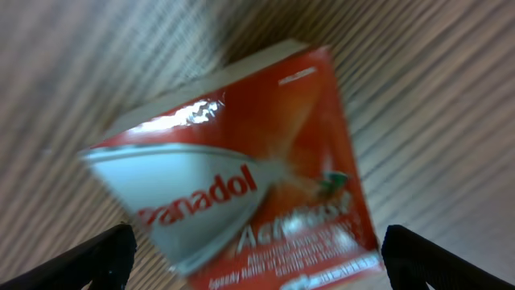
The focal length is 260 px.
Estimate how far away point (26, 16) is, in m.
0.082
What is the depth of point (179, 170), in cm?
7.3
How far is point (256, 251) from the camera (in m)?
0.084
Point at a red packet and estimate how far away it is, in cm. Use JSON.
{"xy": [222, 162], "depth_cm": 7.2}
